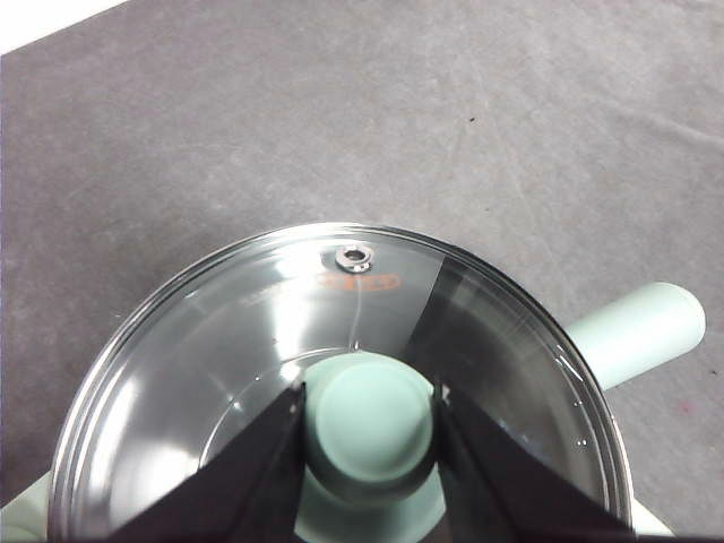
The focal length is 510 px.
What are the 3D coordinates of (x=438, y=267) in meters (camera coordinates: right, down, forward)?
(0.024, -0.002, 0.183)

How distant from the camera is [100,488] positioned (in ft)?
0.451

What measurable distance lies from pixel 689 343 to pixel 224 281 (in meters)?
0.188

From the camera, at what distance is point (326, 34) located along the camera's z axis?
454 mm

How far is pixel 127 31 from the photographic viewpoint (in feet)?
1.396

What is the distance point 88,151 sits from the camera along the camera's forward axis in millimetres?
362

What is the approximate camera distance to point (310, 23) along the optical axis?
45.9 centimetres

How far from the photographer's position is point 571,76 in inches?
18.44

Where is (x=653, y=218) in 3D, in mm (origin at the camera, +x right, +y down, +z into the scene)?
(217, -41, 397)

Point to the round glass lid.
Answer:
(339, 372)

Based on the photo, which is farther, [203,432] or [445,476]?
[203,432]

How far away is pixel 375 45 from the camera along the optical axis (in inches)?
17.93

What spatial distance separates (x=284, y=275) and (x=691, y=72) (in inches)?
19.81

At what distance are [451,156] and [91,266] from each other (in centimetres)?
26.6

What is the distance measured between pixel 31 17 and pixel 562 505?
498 mm

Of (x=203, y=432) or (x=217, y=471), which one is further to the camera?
(x=203, y=432)

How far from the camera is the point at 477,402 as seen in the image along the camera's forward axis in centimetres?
17.3
